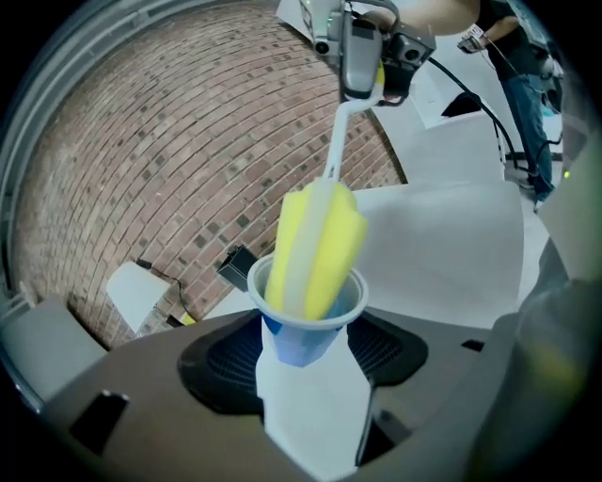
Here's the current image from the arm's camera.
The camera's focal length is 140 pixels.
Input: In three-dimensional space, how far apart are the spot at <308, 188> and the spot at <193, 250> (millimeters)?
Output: about 588 mm
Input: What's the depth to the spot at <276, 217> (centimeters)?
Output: about 58.2 cm
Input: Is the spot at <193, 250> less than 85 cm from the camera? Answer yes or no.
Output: yes
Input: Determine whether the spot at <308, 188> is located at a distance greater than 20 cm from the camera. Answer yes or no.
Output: no
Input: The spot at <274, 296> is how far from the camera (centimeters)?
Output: about 7.6 cm
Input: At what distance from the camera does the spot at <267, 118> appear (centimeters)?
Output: about 49.2 cm
